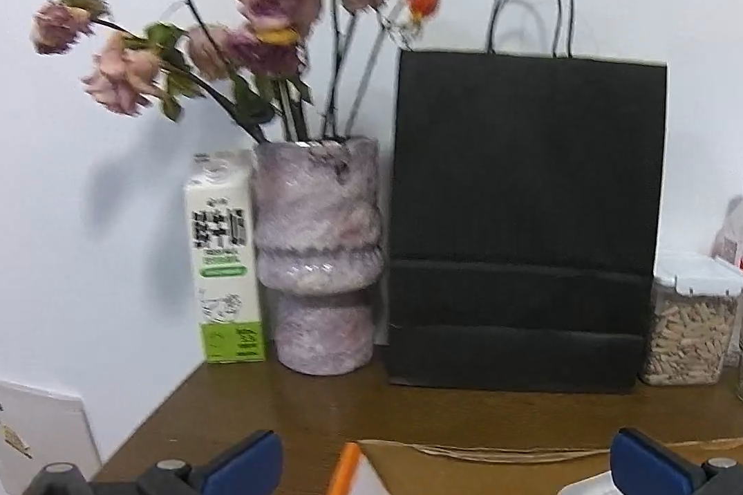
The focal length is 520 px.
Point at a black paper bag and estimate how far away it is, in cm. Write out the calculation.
Pixel: (526, 220)
Edges: (389, 215), (658, 229)
Apparent span = √((658 − 389)² + (229 − 215)²) = 269 px
Actual span ≈ 25.8 cm
Depth = focal length × actual span ÷ apparent span = 520 × 25.8 ÷ 269 = 49.9 cm
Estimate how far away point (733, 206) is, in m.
0.56
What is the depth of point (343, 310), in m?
0.53
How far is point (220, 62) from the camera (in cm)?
44.5
